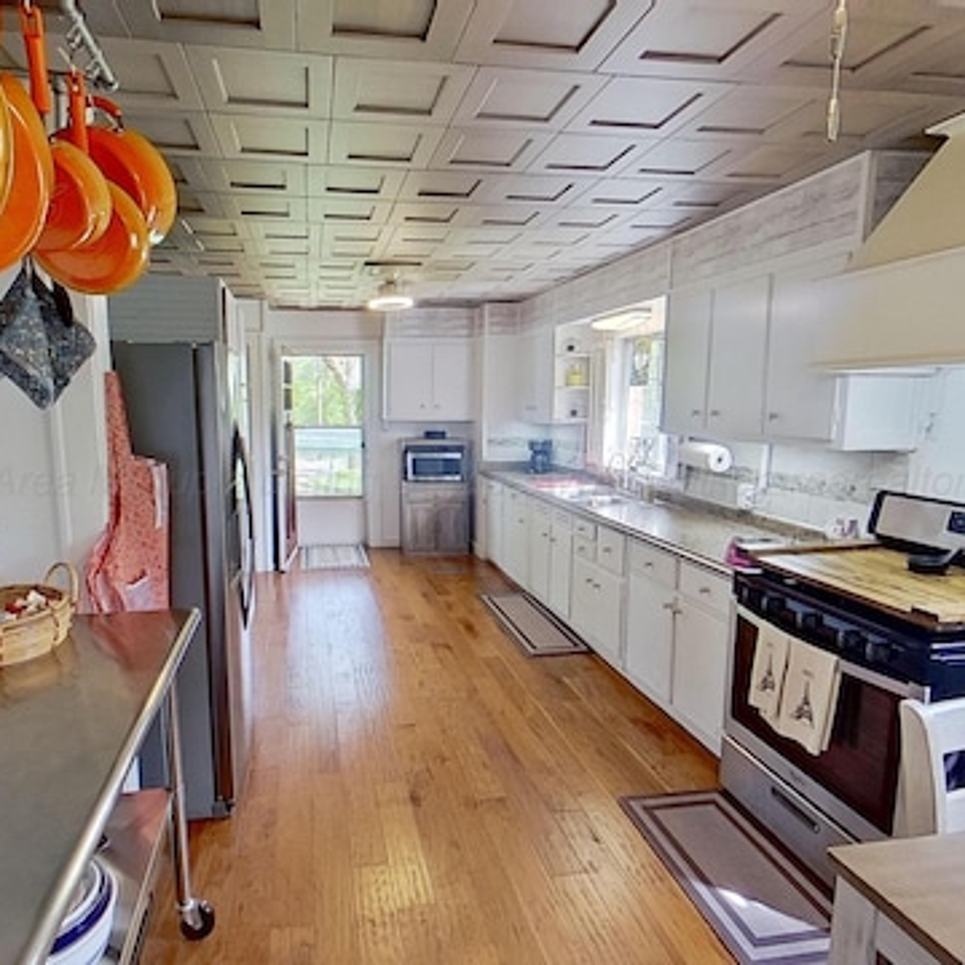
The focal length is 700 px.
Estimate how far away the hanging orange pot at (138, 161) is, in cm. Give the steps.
Edges: (90, 99), (174, 221)
True size: about 25.9 cm
Size in pixels = sqrt((174 - 90)^2 + (221 - 99)^2) = 148 px
Distance = focal length * true size / size in pixels = 700 * 25.9 / 148 = 122.5 cm
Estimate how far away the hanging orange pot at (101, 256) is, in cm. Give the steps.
Edges: (137, 203), (60, 284)
True size: about 18.1 cm
Size in pixels = sqrt((137 - 60)^2 + (284 - 203)^2) = 112 px
Distance = focal length * true size / size in pixels = 700 * 18.1 / 112 = 113.1 cm
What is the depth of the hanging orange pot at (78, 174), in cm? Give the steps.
Edges: (80, 76), (59, 252)
True size: about 25.0 cm
Size in pixels = sqrt((80 - 59)^2 + (252 - 76)^2) = 177 px
Distance = focal length * true size / size in pixels = 700 * 25.0 / 177 = 98.9 cm
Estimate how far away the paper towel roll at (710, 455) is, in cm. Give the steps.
Edges: (680, 451), (733, 461)
True size: about 28.2 cm
Size in pixels = sqrt((733 - 680)^2 + (461 - 451)^2) = 54 px
Distance = focal length * true size / size in pixels = 700 * 28.2 / 54 = 365.6 cm
